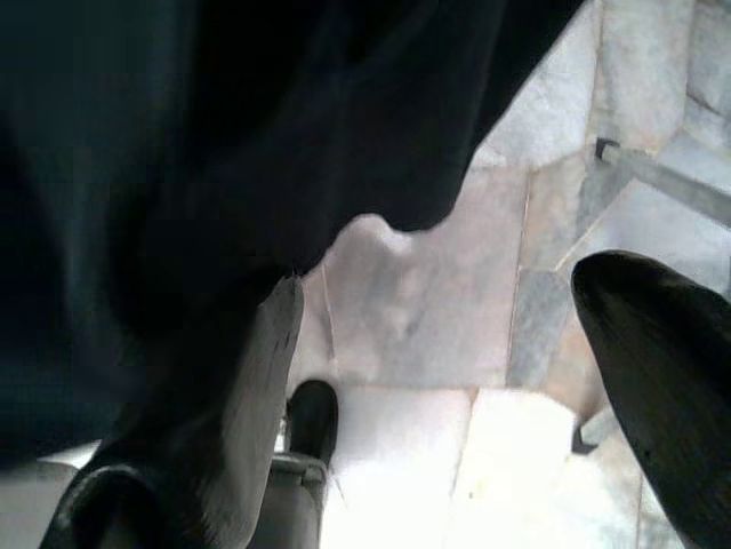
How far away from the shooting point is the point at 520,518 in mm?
603

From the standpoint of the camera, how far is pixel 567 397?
2.011 ft

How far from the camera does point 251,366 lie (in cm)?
6.7

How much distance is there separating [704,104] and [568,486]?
549mm

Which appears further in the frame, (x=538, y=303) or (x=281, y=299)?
(x=538, y=303)

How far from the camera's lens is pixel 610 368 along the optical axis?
3.41 inches

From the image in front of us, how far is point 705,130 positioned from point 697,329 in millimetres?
732

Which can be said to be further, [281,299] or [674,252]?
[674,252]

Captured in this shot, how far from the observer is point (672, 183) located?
1.644ft

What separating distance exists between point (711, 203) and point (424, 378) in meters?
0.370

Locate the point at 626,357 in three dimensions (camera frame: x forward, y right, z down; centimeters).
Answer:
(7.9, 4.5, 1.5)

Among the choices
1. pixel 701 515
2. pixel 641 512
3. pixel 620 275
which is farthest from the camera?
pixel 641 512

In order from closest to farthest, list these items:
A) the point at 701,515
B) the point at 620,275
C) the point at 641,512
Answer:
1. the point at 701,515
2. the point at 620,275
3. the point at 641,512

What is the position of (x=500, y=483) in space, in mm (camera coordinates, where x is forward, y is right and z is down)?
(606, 176, 280)

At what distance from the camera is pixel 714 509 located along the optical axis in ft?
0.204

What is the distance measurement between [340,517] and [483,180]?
1.603 ft

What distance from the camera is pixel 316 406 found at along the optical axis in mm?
606

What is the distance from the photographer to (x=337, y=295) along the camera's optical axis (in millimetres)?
629

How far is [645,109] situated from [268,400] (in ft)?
2.392

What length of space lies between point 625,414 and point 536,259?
1.889ft

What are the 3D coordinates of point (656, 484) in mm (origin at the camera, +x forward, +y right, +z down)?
(72, 45, 34)

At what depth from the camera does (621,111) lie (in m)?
0.636

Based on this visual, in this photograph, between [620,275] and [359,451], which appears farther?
[359,451]
